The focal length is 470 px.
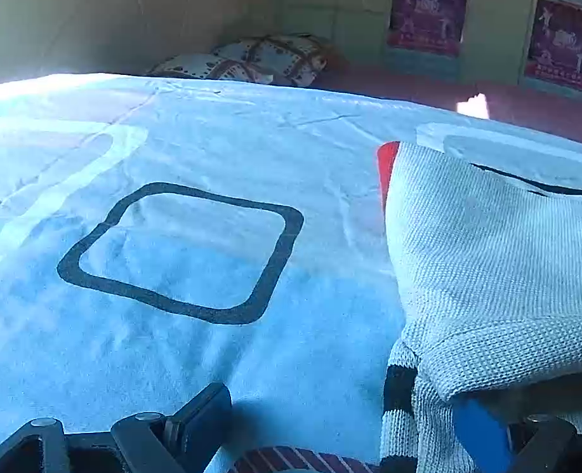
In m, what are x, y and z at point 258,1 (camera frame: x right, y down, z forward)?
(-0.173, -1.095, 2.046)

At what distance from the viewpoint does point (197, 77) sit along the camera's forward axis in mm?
1109

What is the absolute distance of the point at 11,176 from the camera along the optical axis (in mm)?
307

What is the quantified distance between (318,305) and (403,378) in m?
0.06

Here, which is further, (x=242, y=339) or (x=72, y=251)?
(x=72, y=251)

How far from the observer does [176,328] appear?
186mm

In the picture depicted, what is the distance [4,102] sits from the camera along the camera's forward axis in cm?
48.7

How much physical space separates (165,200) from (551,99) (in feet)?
6.08

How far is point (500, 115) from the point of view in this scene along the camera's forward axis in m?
1.35

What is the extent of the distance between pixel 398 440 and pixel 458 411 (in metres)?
0.02

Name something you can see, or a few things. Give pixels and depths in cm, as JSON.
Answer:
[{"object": "pale blue sheet", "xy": [103, 146], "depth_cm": 34.8}, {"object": "small knitted sweater", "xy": [503, 273], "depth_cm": 18.6}]

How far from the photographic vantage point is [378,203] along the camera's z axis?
10.91 inches

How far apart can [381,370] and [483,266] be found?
0.209ft

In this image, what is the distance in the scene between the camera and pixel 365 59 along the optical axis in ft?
8.12

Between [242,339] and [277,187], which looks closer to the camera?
[242,339]

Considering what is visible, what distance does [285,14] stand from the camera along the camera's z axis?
2.46m

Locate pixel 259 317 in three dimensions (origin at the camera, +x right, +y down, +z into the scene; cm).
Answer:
(-1.3, 3.3, 19.3)

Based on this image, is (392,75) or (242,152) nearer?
(242,152)
